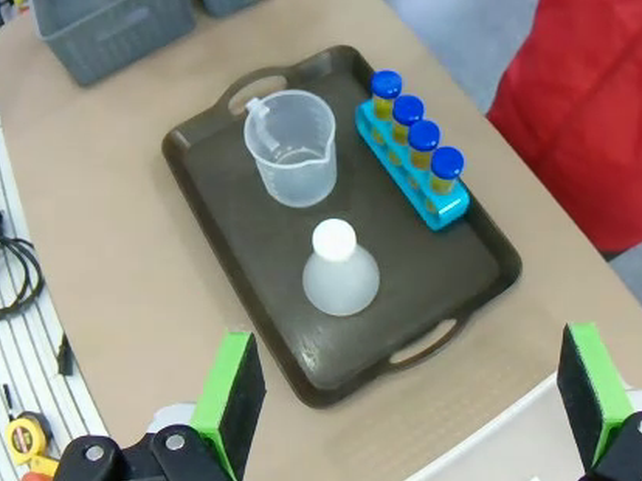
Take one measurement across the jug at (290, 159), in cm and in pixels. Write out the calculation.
True span ≈ 13.7 cm
Edge pixels: (288, 89), (292, 207)
Span in pixels = √((292 - 288)² + (207 - 89)²) = 118 px
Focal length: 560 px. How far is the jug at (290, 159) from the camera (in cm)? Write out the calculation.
Depth = focal length · true span / span in pixels = 560 · 13.7 / 118 = 65.0 cm
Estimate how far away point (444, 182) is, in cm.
60.2
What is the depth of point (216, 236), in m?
0.625
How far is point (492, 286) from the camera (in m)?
0.622
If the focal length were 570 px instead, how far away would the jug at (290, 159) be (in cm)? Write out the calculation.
Depth = focal length · true span / span in pixels = 570 · 13.7 / 118 = 66.2 cm
